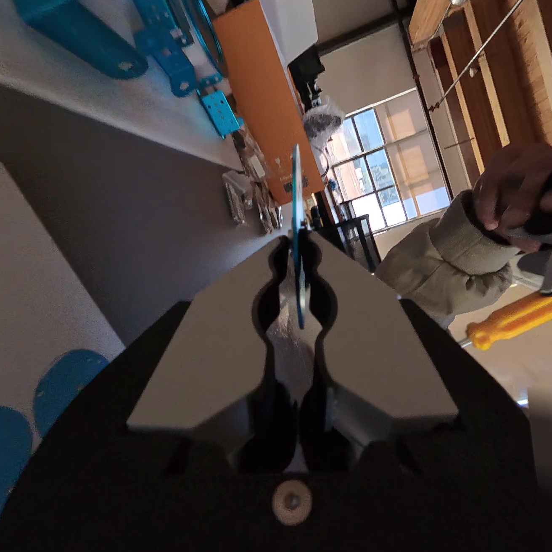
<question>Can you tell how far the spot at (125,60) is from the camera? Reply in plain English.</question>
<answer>Looking through the camera, the spot at (125,60) is about 190 millimetres away.</answer>
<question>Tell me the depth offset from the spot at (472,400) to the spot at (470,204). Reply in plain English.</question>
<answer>Taking the spot at (472,400) as the reference, the spot at (470,204) is farther away by 282 millimetres.</answer>
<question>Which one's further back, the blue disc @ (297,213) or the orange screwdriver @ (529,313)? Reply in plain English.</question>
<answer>Seen from the camera, of the blue disc @ (297,213) and the orange screwdriver @ (529,313) the further one is the orange screwdriver.</answer>
